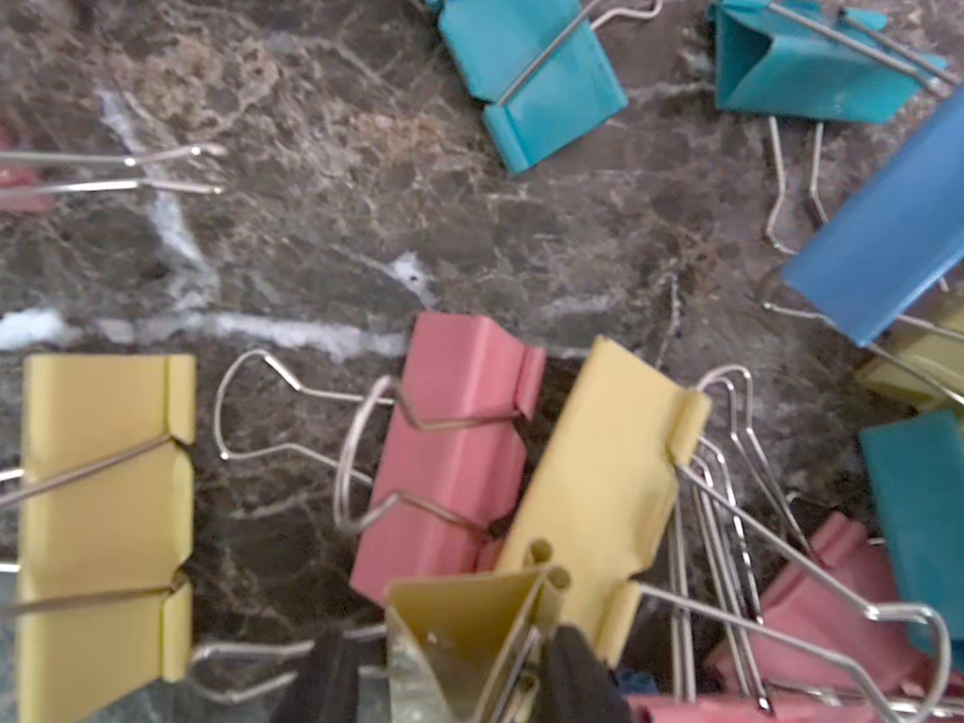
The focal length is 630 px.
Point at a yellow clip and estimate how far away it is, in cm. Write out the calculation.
Position in the image: (588, 524)
Edges: (535, 471), (665, 524)
Size in the image = sqrt((665 - 535)^2 + (524 - 471)^2) = 140 px
Actual size: about 2.8 cm
Depth = focal length * actual size / size in the image = 630 * 2.8 / 140 = 12.6 cm
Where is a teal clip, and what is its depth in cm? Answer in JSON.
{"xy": [943, 539], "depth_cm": 13.2}
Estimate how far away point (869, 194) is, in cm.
11.8
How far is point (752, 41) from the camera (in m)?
0.151
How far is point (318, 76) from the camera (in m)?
0.127
